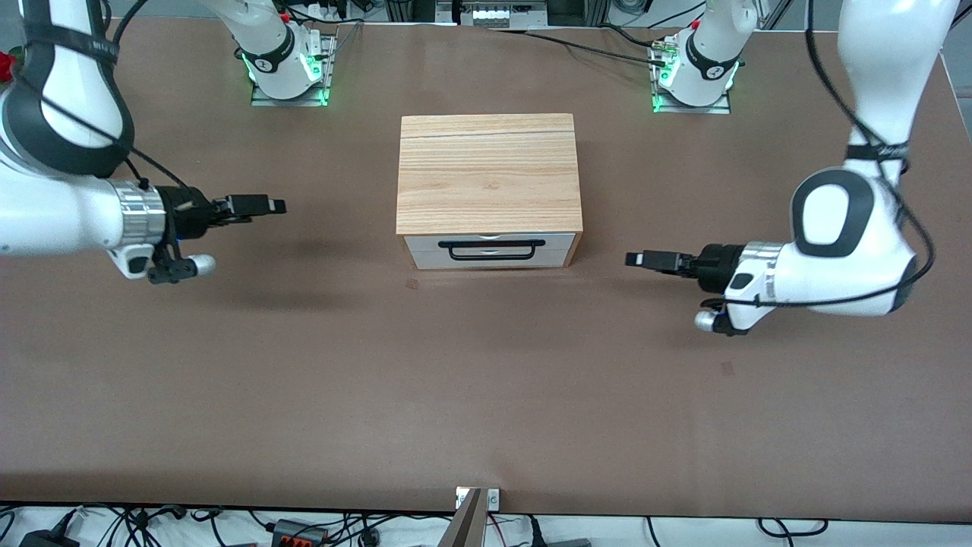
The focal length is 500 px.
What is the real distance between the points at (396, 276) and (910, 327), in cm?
112.8
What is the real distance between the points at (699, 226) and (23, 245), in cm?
117.4
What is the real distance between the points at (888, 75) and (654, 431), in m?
0.71
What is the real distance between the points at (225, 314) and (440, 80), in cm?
76.5
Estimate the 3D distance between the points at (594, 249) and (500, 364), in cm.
34.1
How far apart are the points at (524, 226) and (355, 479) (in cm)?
59.7
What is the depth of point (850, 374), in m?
1.04
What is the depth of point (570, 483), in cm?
97.6
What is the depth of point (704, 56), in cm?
112.9
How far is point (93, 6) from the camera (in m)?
0.52
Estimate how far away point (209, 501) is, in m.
0.96
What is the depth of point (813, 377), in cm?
104.2
